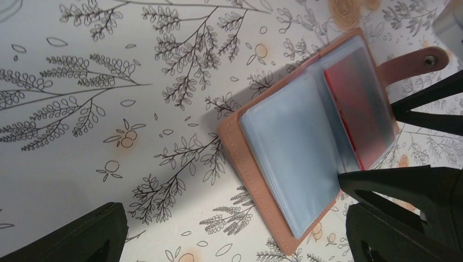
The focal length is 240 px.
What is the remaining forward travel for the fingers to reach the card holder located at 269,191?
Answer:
Around 4.5 cm forward.
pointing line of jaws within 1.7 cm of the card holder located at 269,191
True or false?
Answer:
False.
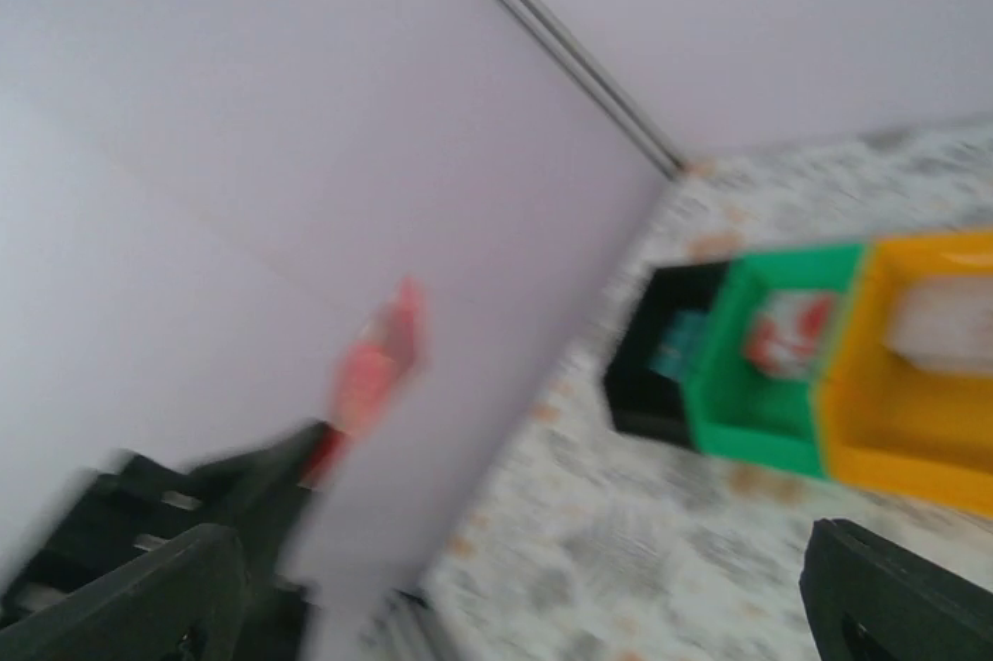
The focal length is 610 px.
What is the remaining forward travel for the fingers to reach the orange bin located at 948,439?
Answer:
Around 28.4 cm forward.
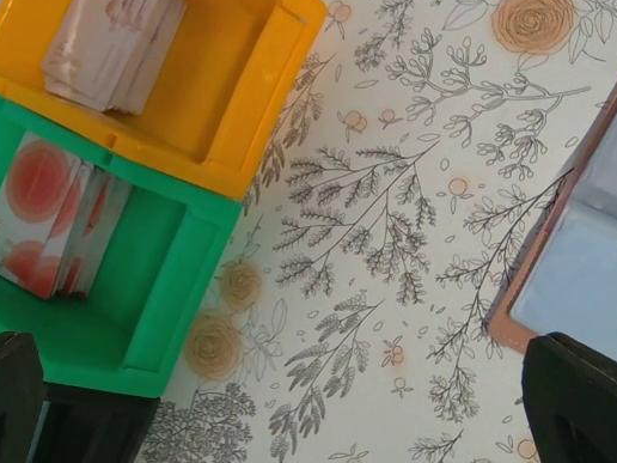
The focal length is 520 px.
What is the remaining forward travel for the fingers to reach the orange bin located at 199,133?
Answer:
Around 24.2 cm forward.
